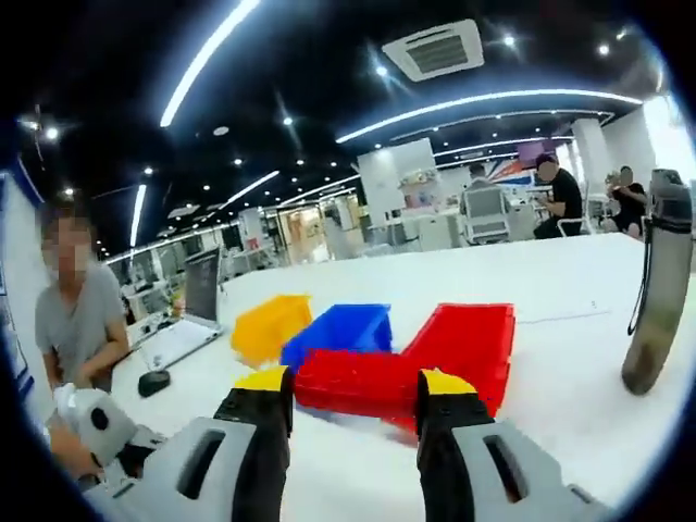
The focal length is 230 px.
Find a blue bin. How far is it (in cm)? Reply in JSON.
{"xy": [337, 326], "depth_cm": 38.9}
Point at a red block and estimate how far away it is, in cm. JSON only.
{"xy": [353, 383], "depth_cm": 9.7}
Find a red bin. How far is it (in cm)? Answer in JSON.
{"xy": [468, 332], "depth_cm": 27.3}
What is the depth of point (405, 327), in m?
0.421
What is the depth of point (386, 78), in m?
2.192
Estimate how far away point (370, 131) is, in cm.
382.2
